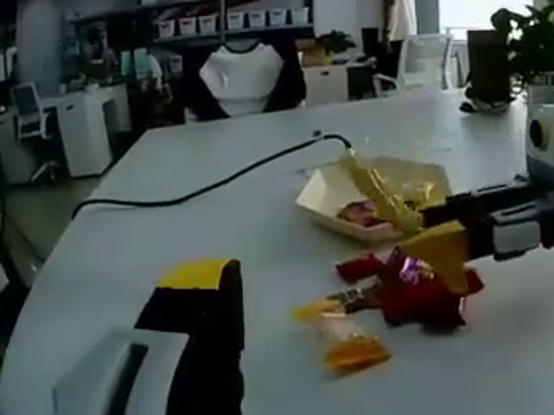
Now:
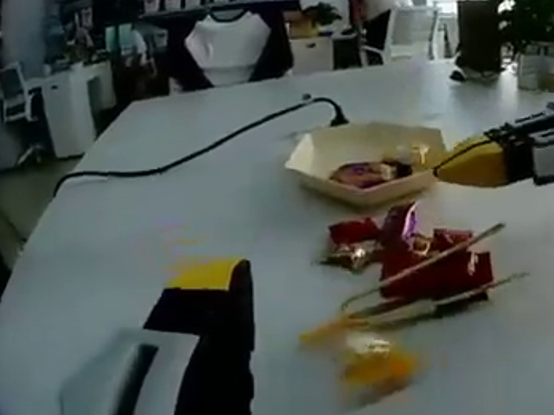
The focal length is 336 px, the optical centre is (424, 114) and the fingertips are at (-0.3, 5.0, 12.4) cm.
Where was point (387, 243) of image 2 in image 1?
[387, 278]
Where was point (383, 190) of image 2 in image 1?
[385, 230]
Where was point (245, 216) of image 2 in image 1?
[258, 249]
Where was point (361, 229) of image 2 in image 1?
[366, 265]
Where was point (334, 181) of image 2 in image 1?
[341, 218]
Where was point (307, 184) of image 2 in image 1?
[316, 220]
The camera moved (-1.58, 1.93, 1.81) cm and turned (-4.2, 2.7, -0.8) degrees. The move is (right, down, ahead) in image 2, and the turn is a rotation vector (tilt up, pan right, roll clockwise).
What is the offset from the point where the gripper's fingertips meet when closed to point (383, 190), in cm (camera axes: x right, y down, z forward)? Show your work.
Match in image 1: (385, 230)
Lens distortion: too large to triangulate
Estimated depth ≈ 33.0 cm
Right of the camera ≈ -4.1 cm
Down from the camera ≈ 7.7 cm
Offset = (right, down, depth) - fingertips = (-4.1, 7.7, 33.0) - (-0.3, 5.0, 12.4) = (-3.8, 2.7, 20.6) cm
Between the fingers? no
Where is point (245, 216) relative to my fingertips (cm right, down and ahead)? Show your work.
Match in image 1: (258, 249)
Lens distortion: too large to triangulate
Estimated depth ≈ 30.9 cm
Right of the camera ≈ -19.1 cm
Down from the camera ≈ 10.9 cm
Offset = (right, down, depth) - fingertips = (-19.1, 10.9, 30.9) - (-0.3, 5.0, 12.4) = (-18.8, 5.9, 18.5) cm
Between the fingers? no
